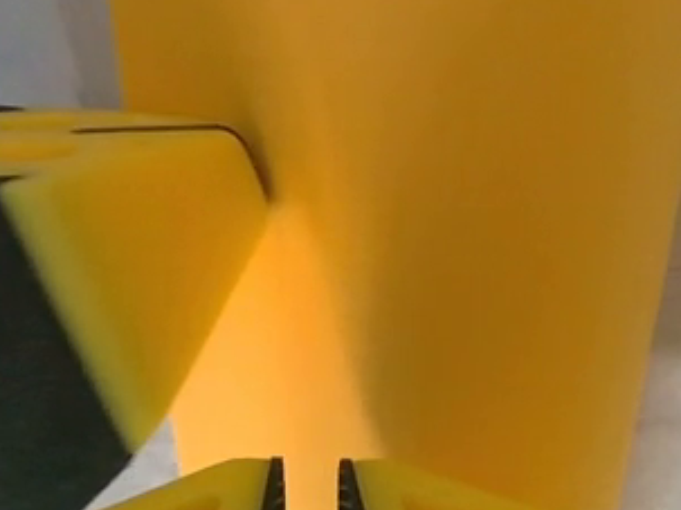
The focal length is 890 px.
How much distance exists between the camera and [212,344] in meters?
0.15

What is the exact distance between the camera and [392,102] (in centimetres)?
10.6

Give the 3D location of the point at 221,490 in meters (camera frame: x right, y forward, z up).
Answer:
(-0.011, 0.083, -0.021)

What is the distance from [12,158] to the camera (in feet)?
0.33

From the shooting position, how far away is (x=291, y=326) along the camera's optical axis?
13.7cm

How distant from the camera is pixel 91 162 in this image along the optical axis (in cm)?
9.8

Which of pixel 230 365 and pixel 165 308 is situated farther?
pixel 230 365

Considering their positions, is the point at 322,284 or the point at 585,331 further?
the point at 322,284

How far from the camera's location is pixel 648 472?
11.4cm

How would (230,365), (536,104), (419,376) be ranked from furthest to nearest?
(230,365), (419,376), (536,104)

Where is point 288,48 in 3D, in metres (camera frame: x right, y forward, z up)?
(-0.007, 0.112, 0.027)

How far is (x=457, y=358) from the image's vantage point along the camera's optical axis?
11.9cm

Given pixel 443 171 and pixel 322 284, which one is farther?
pixel 322 284

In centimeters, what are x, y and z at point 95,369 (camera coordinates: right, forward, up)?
(-2.7, 9.8, -1.3)

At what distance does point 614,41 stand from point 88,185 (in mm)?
57

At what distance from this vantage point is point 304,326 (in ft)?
0.44

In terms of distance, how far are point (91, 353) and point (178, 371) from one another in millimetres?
13

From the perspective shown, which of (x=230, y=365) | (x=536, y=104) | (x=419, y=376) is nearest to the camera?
(x=536, y=104)

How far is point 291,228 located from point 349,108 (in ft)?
0.08

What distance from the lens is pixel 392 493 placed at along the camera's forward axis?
0.270ft

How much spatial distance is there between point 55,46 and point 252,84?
41 millimetres

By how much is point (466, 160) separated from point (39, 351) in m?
0.05
